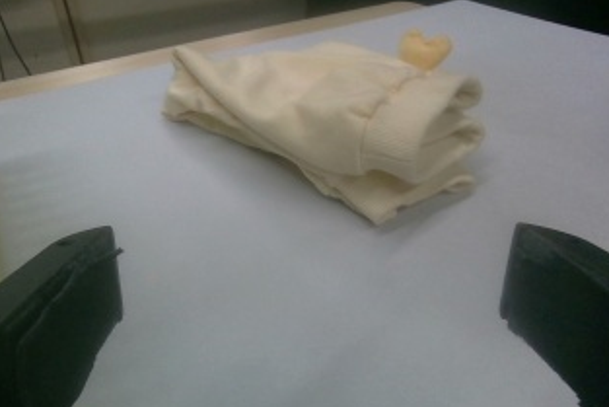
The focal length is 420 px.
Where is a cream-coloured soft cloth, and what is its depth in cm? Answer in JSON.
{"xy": [329, 104], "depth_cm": 22.1}
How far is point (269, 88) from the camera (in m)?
0.288
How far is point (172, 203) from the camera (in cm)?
24.7
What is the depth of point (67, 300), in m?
0.072
